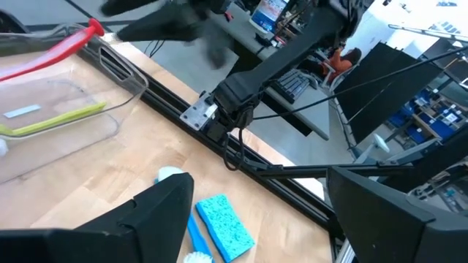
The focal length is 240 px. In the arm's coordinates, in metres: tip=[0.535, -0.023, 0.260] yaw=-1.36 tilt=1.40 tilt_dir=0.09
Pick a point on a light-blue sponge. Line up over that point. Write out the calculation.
Light-blue sponge: pixel (232, 240)
Where the gripper would land: below the picture
Gap right in the picture ≈ 0.134 m
Gap up in the picture ≈ 0.143 m
Picture right, in the arm's axes = (cos(yaw), sin(yaw)) = (cos(-1.36), sin(-1.36)) = (0.209, -0.978)
Picture up, in the arm's axes = (-sin(yaw), cos(yaw)) = (0.978, 0.209)
Move = gap right × picture right + gap up × picture up = 0.134 × (0.209, -0.978) + 0.143 × (0.978, 0.209) = (0.168, -0.101) m
New position = tip + move = (0.535, -0.023) + (0.168, -0.101) = (0.703, -0.124) m
Distance to move = √(0.168² + (-0.101)²) = 0.196 m
Lined up to begin with (within 0.02 m)? 0.196 ≥ 0.02, so no
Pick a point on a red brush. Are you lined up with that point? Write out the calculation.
Red brush: pixel (66, 48)
Where the gripper would land: below the picture
Gap right in the picture ≈ -0.221 m
Gap up in the picture ≈ 0.285 m
Picture right, in the arm's axes = (cos(yaw), sin(yaw)) = (cos(-1.36), sin(-1.36)) = (0.209, -0.978)
Picture up, in the arm's axes = (-sin(yaw), cos(yaw)) = (0.978, 0.209)
Move = gap right × picture right + gap up × picture up = -0.221 × (0.209, -0.978) + 0.285 × (0.978, 0.209) = (0.233, 0.276) m
New position = tip + move = (0.535, -0.023) + (0.233, 0.276) = (0.768, 0.253) m
Distance to move = √(0.233² + 0.276²) = 0.361 m
Lined up (within 0.02 m)? 0.361 ≥ 0.02, so no
